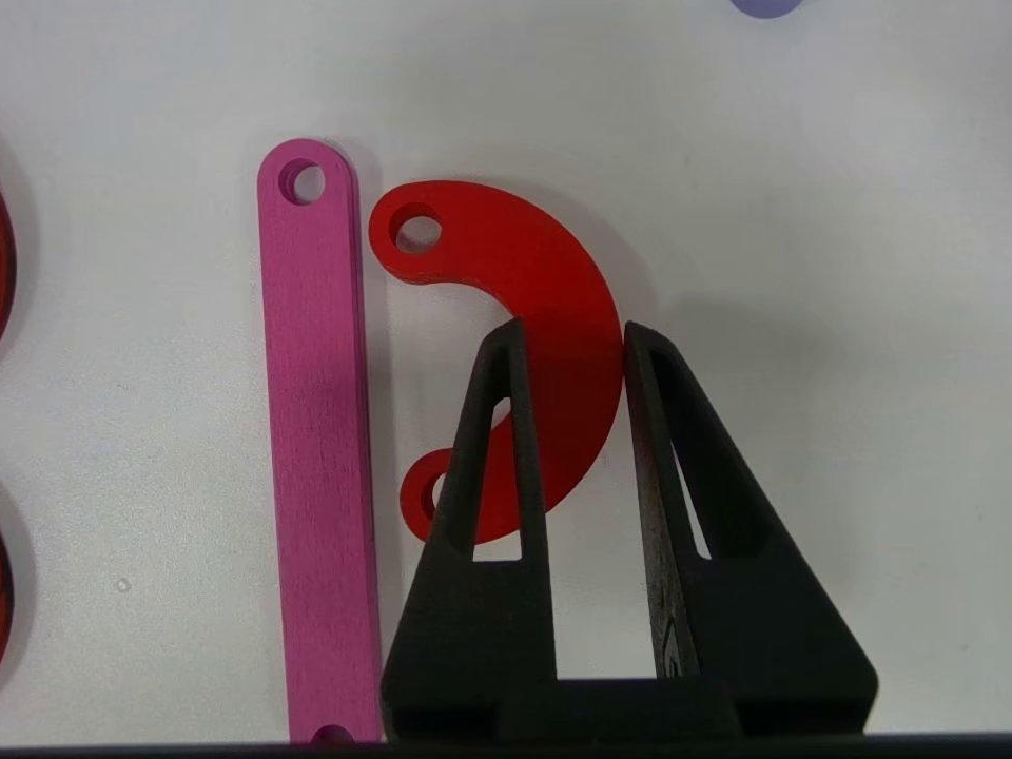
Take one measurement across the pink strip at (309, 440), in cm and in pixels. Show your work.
True span ≈ 2.0 cm
Edge pixels: (270, 442), (369, 437)
Apparent span = √((369 - 270)² + (442 - 437)²) = 99 px
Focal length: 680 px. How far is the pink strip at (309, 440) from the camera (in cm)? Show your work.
Distance = focal length × true span / apparent span = 680 × 2.0 / 99 = 13.7 cm
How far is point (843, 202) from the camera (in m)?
0.140
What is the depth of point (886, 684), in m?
0.142
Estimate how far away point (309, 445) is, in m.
0.137
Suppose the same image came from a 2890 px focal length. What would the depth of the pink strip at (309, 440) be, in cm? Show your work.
Distance = focal length × true span / apparent span = 2890 × 2.0 / 99 = 58.4 cm
